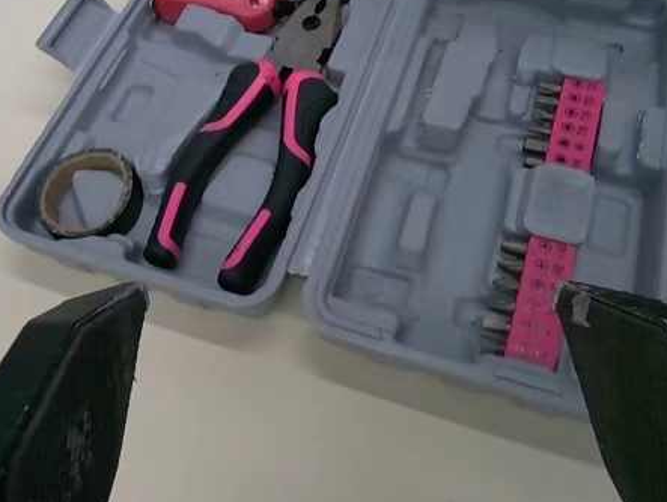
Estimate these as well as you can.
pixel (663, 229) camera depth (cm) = 21.1
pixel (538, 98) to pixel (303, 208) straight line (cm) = 10.7
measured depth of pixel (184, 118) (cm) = 24.6
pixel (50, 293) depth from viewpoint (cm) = 22.4
